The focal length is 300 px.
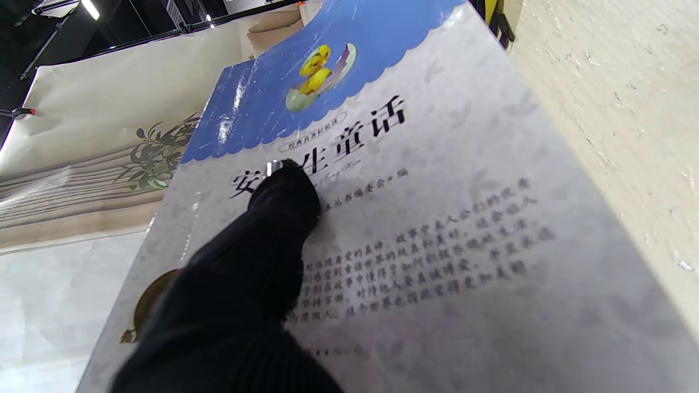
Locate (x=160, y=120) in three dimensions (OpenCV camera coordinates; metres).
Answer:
(-0.541, -0.253, 0.920)

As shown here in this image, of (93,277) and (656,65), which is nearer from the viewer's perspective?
(656,65)

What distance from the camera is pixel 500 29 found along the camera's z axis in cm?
30.0

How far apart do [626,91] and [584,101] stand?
39 mm

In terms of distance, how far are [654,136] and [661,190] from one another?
0.04 metres

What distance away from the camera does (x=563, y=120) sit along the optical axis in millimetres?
278

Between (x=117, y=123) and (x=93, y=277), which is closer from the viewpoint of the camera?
(x=93, y=277)

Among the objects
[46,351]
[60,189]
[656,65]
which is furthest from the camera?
[60,189]

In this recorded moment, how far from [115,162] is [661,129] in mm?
1069

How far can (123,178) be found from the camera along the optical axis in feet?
2.65

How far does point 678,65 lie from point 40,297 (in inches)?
39.79

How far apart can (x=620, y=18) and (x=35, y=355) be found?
96.8 centimetres

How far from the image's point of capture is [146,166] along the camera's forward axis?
2.688ft

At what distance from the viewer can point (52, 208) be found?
78.2 centimetres

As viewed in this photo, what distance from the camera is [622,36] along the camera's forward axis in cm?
20.5

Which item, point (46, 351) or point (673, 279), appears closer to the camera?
point (673, 279)

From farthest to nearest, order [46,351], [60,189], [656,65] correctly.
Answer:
[60,189] → [46,351] → [656,65]

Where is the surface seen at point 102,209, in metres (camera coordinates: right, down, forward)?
(-0.592, 0.018, 0.753)

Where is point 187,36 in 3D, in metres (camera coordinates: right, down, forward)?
(-0.571, -0.640, 1.144)

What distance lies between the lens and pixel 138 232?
696 mm

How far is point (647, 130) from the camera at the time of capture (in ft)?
0.66

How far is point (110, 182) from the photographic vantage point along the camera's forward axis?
80.6cm

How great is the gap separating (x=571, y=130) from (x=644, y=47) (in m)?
0.09
